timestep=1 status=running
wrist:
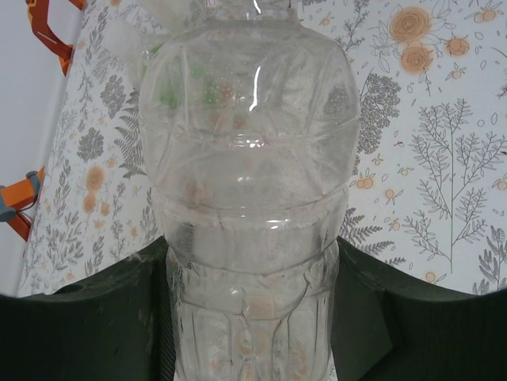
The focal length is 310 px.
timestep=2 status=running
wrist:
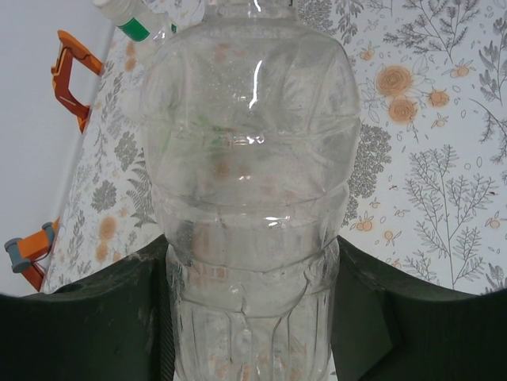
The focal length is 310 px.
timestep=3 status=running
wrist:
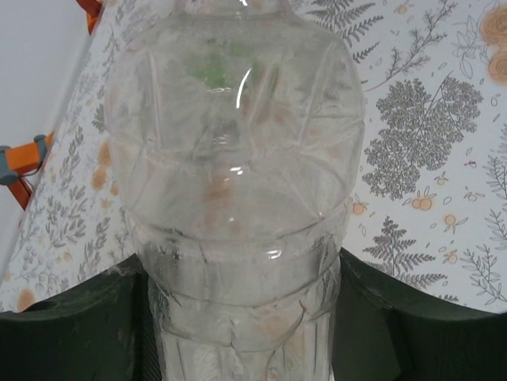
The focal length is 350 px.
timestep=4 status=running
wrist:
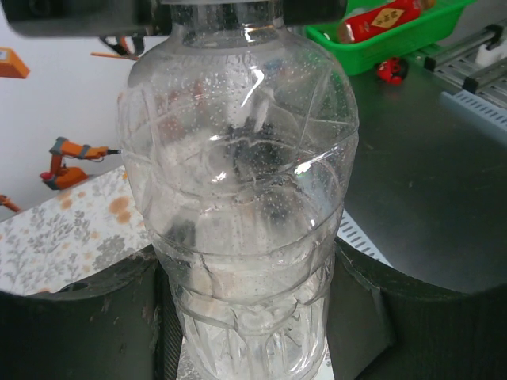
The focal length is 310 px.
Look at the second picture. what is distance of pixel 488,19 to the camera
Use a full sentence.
The z-distance from the camera to pixel 488,19 is 13.5 in.

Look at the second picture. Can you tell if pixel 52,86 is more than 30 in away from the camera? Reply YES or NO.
NO

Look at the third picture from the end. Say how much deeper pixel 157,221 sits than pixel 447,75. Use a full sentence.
The difference in camera distance, pixel 157,221 minus pixel 447,75, is 5.3 in.

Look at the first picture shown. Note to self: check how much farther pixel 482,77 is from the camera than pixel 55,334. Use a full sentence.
Pixel 482,77 is more remote from the camera than pixel 55,334 by 9.9 in.

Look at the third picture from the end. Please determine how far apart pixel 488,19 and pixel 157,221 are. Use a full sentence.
distance from pixel 488,19 to pixel 157,221 is roughly 19.5 in

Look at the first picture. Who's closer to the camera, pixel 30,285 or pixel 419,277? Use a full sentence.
Between pixel 30,285 and pixel 419,277, the one more in the foreground is pixel 419,277.

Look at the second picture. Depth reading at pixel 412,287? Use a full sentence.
The depth of pixel 412,287 is 3.0 in.

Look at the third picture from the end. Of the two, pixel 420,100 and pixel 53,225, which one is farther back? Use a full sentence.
From the camera's viewpoint, the farther of pixel 420,100 and pixel 53,225 is pixel 53,225.

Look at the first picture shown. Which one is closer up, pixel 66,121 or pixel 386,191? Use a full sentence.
Of pixel 66,121 and pixel 386,191, the camera is closer to pixel 386,191.

